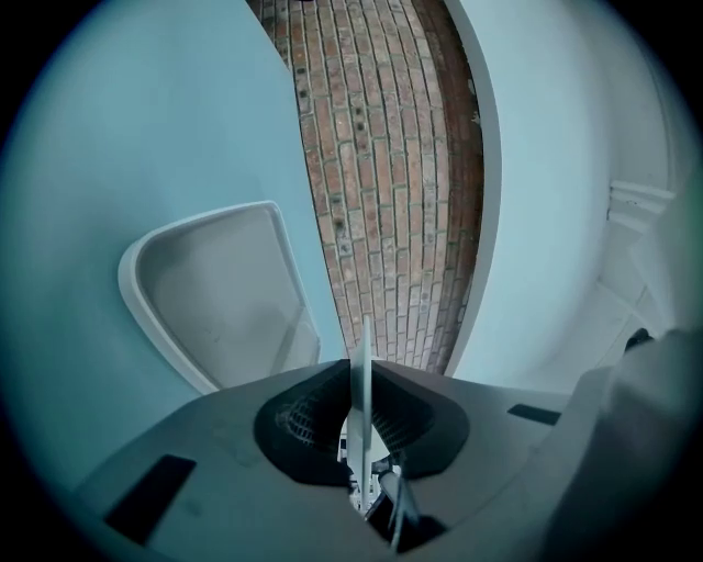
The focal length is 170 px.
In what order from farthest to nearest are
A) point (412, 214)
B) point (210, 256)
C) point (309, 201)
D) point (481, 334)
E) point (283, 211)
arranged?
point (481, 334)
point (412, 214)
point (309, 201)
point (283, 211)
point (210, 256)

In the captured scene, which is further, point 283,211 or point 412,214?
point 412,214

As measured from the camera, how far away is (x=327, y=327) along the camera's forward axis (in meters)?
0.57

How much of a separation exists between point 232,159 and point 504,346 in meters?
1.48

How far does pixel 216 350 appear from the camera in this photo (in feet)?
0.34

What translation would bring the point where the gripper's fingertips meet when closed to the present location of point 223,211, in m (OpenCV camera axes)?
(-0.127, -0.116, 0.011)

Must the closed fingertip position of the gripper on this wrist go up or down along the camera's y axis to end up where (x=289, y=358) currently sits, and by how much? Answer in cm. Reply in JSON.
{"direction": "down", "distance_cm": 6.3}

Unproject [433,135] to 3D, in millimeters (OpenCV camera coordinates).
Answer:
(286, -531, 460)

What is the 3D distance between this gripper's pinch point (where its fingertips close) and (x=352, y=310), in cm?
69.2

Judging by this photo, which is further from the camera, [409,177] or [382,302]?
[382,302]

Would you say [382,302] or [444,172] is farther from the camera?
[382,302]

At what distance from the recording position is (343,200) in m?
0.57

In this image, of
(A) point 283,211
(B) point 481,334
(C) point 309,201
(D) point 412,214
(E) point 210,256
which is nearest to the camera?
(E) point 210,256

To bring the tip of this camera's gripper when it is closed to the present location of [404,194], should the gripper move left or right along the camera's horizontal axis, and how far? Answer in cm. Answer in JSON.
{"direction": "right", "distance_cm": 17.7}

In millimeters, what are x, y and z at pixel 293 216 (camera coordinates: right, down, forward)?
(-148, -153, 373)

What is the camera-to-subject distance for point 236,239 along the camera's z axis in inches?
5.85

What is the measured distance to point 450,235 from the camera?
25.29 inches

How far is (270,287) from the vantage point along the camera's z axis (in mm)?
211

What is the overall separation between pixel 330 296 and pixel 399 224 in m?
0.41

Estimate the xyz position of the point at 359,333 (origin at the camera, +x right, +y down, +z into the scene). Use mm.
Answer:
(25, 288, 869)

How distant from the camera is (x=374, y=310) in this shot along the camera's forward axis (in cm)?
80.3

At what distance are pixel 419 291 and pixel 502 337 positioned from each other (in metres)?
0.68

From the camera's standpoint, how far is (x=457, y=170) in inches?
20.41

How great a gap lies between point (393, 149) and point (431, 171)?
16.2 centimetres

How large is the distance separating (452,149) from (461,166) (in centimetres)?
7.5

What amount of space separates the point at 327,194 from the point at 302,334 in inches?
19.28

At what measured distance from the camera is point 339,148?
0.49 m
